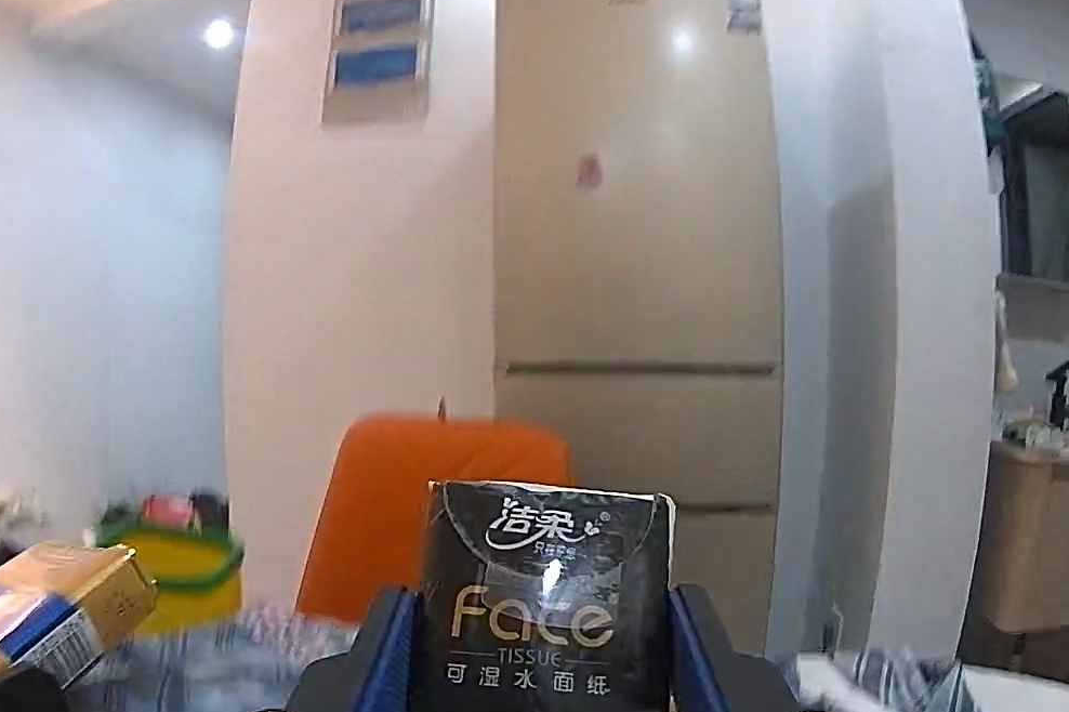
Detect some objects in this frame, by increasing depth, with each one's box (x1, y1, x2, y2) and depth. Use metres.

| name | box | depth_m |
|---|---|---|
| yellow plastic bin | [96, 522, 245, 636] | 0.543 |
| orange chair | [296, 416, 571, 623] | 0.833 |

